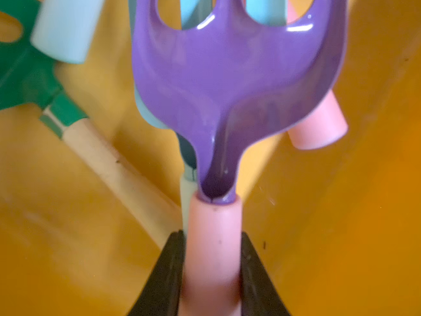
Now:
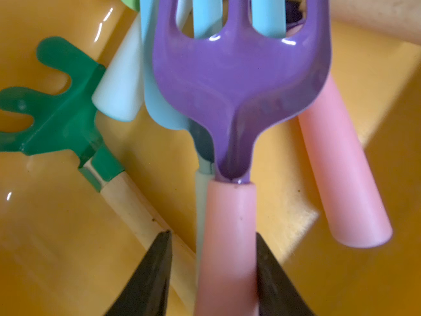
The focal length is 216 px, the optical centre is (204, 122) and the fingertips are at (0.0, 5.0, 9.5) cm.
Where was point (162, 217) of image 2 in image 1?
[126, 158]
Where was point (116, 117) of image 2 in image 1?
[66, 60]
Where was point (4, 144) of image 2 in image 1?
out of view
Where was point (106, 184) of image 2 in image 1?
[67, 129]
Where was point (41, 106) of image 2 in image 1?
out of view
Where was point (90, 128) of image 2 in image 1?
[49, 78]
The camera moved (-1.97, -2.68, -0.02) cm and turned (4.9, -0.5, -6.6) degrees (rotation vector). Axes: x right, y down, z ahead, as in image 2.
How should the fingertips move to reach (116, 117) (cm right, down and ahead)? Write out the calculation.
Match in image 1: (66, 60)
Lens distortion: small
Without the rotation = (66, 60) rotated by (-4.9, 0.5, 6.6) degrees = (79, 65)
Disparity in y = 65 - 117 = -52 px
Pixels from centre = 65 - 122 = -57 px
Depth = (focal length * move down - pixels from centre * move ahead) / disparity = (216 * (-2.68) - (-57) * (-0.02)) / (-52) = (-578.88 - 1.14) / (-52) = -580.02 / (-52) = 11.2 cm
Right of the camera = (x - centre x) * depth / focal length = (116 - 204) * 11.2 / 216 = -4.6 cm
Down from the camera = (y - centre y) * depth / focal length = (117 - 122) * 11.2 / 216 = -0.3 cm
From the fingertips = (right, down, depth) - fingertips = (-4.6, -0.3, 11.2) - (0.0, 5.0, 9.5) = (-4.6, -5.3, 1.7) cm
Would the fingertips close on that exact spot? no
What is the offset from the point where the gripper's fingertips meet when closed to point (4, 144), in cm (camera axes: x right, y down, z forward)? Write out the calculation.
Match in image 1: out of view, so can't triangulate
Depth ≈ 12.4 cm
Right of the camera = (x - centre x) * depth / focal length = (4 - 204) * 12.4 / 216 = -11.5 cm
Down from the camera = (y - centre y) * depth / focal length = (144 - 122) * 12.4 / 216 = 1.3 cm
From the fingertips = (right, down, depth) - fingertips = (-11.5, 1.3, 12.4) - (0.0, 5.0, 9.5) = (-11.5, -3.7, 2.9) cm
Would the fingertips close on that exact spot? no
